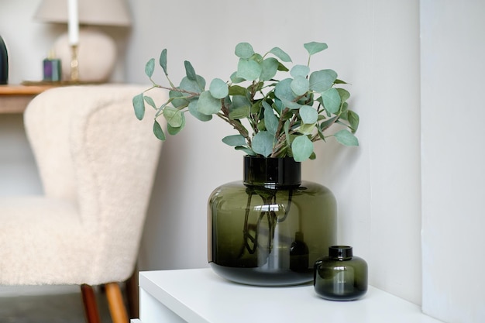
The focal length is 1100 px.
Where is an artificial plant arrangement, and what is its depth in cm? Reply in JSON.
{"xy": [259, 104], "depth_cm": 198.9}
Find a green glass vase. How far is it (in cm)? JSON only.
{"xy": [270, 224], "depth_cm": 192.8}
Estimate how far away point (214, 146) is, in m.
2.820
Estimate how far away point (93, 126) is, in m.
2.584
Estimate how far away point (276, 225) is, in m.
1.927
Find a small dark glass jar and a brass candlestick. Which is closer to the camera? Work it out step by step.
Small dark glass jar: at (340, 275), depth ≈ 184.5 cm
Brass candlestick: at (74, 64), depth ≈ 358.5 cm
Comparison: 184.5 < 358.5
Closer: small dark glass jar
